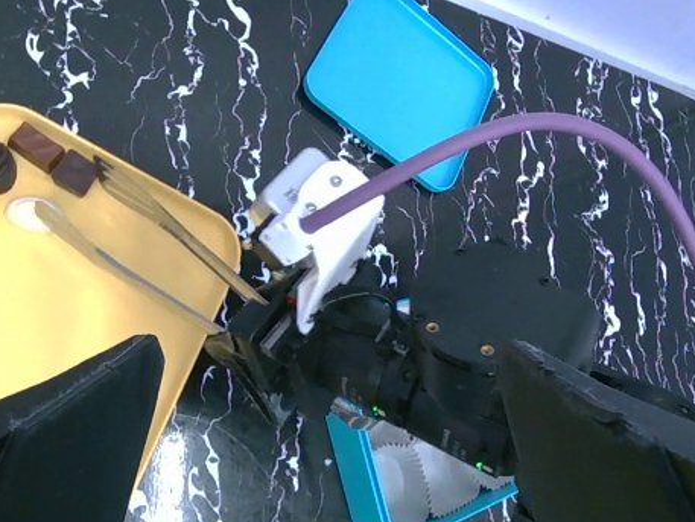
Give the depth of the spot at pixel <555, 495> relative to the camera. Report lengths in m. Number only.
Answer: 0.111
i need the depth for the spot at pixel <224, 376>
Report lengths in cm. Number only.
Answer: 46.6
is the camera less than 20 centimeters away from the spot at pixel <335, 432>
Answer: no
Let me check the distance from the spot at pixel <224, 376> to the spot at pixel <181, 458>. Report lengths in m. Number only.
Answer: 0.069
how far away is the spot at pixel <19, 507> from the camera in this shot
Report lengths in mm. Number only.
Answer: 81
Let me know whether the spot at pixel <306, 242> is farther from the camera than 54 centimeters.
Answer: no
